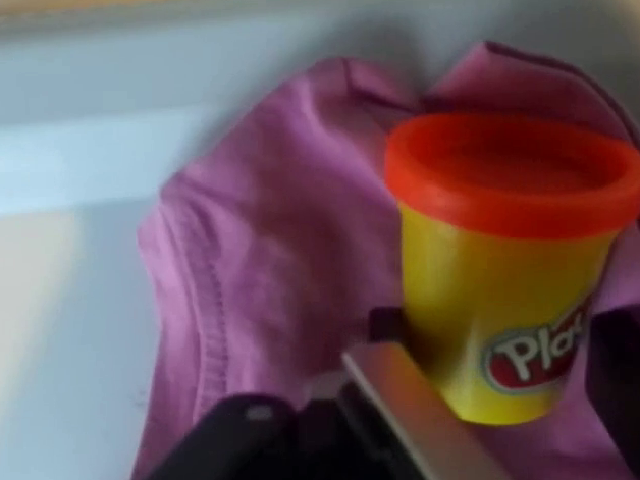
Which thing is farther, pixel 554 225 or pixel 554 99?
pixel 554 99

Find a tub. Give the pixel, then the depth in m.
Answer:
[491, 286], 0.132 m

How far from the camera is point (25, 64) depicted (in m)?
0.174

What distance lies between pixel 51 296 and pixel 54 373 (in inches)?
0.82

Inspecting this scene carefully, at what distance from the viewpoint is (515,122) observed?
15.4 centimetres

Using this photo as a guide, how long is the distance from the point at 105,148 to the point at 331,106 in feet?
0.181

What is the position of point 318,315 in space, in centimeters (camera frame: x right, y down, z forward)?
(0.0, 1.8, 17.5)

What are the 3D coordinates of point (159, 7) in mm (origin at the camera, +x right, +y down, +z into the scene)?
(-37, -54, 176)

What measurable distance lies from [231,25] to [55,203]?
61 millimetres

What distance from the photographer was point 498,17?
17.3 cm

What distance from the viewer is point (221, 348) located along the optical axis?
17.4cm

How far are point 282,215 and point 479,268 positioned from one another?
0.191 ft

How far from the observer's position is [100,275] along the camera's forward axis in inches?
7.54

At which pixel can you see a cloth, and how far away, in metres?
[292, 215], 0.176 metres

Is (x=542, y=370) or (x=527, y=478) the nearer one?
(x=542, y=370)

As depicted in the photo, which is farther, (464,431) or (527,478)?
(527,478)

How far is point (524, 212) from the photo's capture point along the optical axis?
0.411ft

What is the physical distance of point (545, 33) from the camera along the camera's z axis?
0.176 m

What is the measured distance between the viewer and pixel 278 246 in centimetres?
17.3
